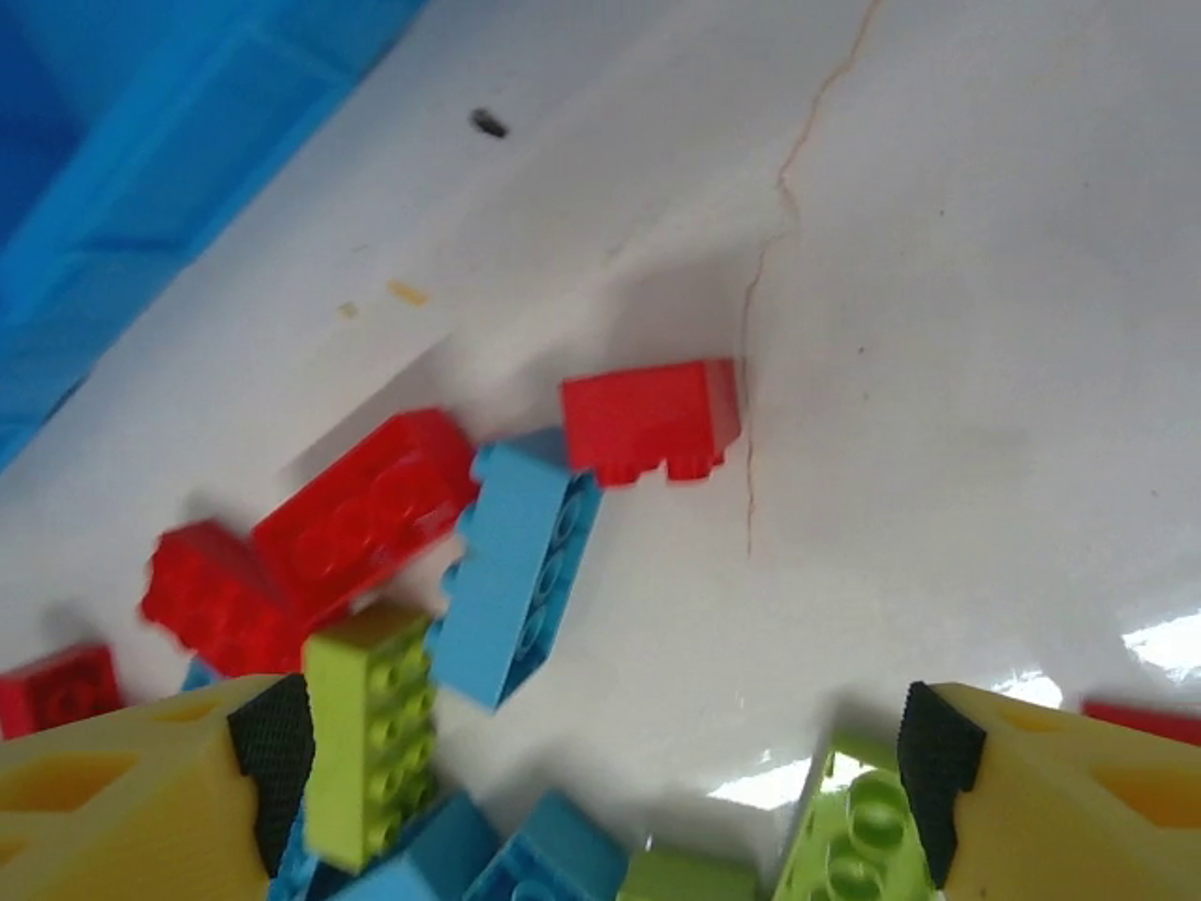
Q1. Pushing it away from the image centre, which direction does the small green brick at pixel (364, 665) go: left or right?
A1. Left.

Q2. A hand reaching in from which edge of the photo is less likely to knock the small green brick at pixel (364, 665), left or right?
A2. Right.

